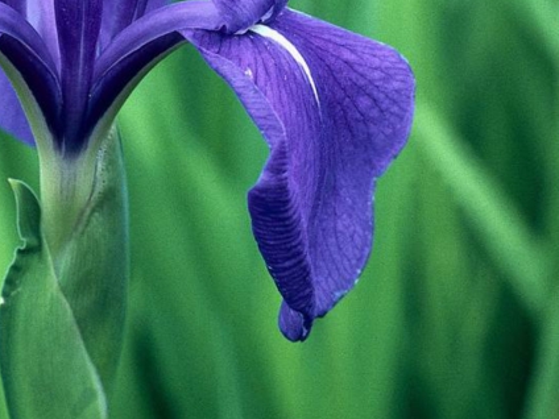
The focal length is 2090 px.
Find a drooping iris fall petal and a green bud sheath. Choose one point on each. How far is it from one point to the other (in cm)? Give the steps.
Drooping iris fall petal: pixel (317, 148), depth: about 31.3 cm
Green bud sheath: pixel (66, 314), depth: about 32.0 cm
Gap in the image plane: about 4.6 cm
Depth gap = 32.0 - 31.3 = 0.7 cm
Straight-line distance = sqrt(gap in the image plane^2 + depth gap^2) = sqrt(4.6^2 + 0.7^2) = 4.7 cm
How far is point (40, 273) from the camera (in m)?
0.32
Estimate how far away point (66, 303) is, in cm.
32.1
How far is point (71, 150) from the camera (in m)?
0.33
